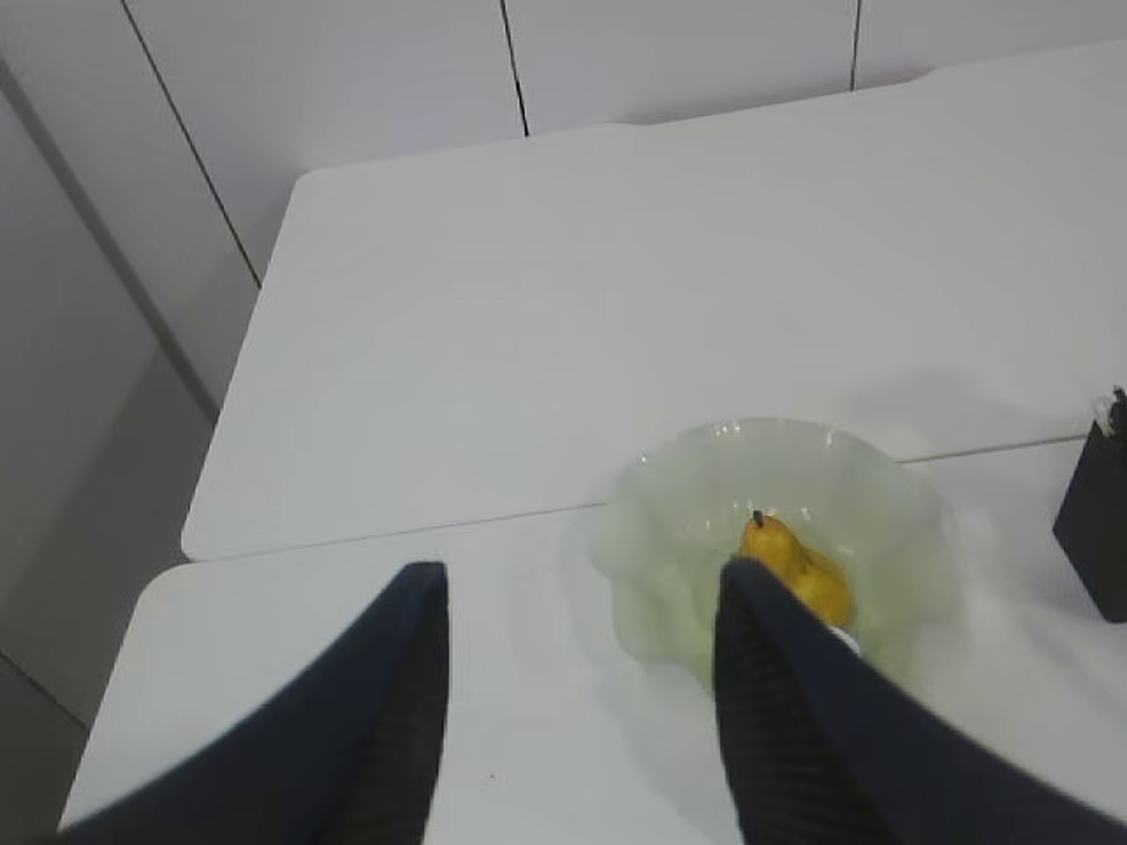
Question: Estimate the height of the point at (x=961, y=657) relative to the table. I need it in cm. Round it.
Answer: Measured up from the table, the point at (x=961, y=657) is at 0 cm.

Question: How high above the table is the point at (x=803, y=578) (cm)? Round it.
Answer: Relative to the table, the height of the point at (x=803, y=578) is 6 cm.

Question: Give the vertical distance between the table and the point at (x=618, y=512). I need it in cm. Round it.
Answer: Relative to the table, the height of the point at (x=618, y=512) is 4 cm.

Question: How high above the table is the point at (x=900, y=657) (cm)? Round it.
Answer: Relative to the table, the height of the point at (x=900, y=657) is 3 cm.

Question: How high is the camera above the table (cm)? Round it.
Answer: The camera is 50 cm above the table.

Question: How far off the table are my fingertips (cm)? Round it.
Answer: The tool tip's height over the table is 39 cm.

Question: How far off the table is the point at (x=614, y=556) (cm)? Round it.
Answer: The point at (x=614, y=556) is 4 cm above the table.

